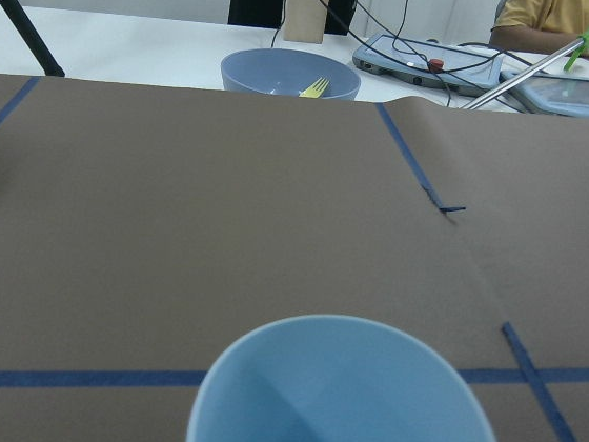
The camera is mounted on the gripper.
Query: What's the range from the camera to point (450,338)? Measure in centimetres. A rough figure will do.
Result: 31
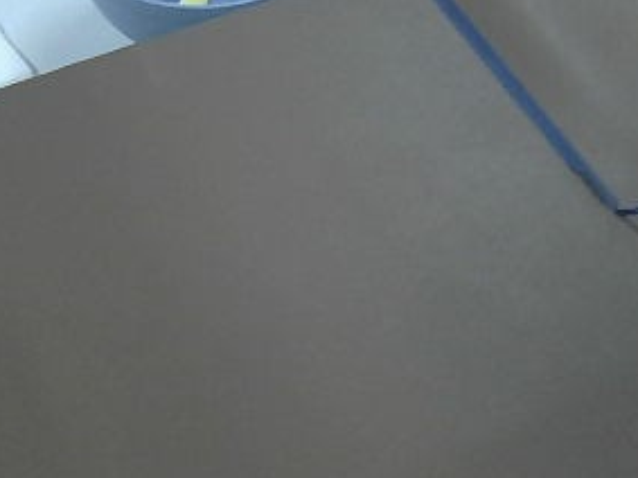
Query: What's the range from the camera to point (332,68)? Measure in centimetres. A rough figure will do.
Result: 60
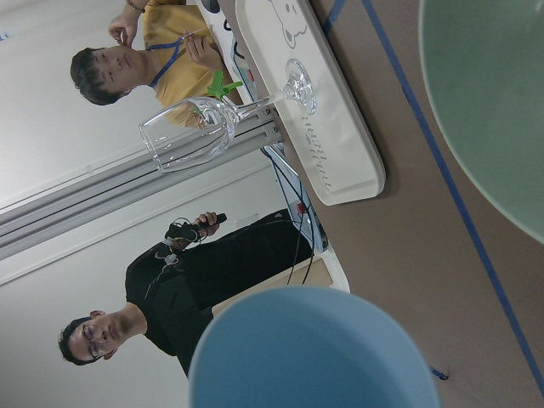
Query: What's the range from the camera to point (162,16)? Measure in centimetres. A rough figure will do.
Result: 143
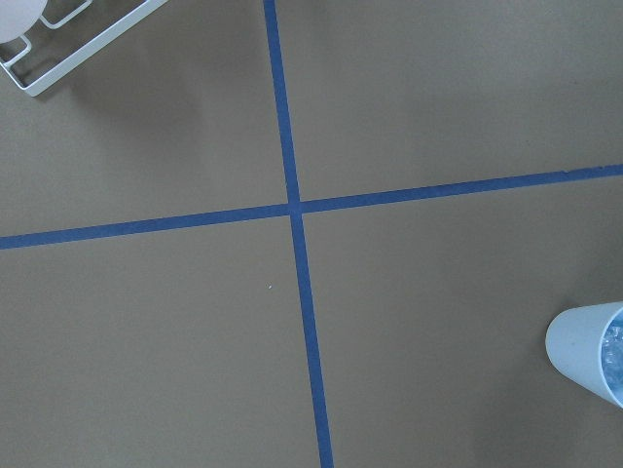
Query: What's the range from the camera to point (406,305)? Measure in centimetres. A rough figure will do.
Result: 37
